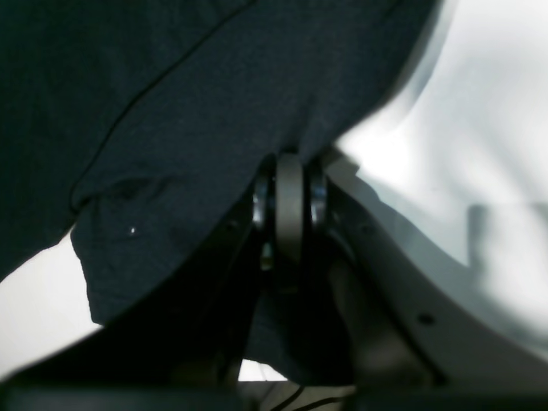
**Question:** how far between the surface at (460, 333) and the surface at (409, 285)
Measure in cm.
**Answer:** 1.3 cm

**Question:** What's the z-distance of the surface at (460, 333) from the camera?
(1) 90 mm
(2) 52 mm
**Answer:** 2

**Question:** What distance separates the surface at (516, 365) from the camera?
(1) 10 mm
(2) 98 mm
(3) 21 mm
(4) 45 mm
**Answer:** 4

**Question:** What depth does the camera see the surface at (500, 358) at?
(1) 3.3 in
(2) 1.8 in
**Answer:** 2

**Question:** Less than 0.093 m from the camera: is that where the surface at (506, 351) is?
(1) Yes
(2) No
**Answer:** 1

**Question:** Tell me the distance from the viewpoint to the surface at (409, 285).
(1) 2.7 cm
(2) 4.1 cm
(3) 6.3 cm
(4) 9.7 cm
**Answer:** 3

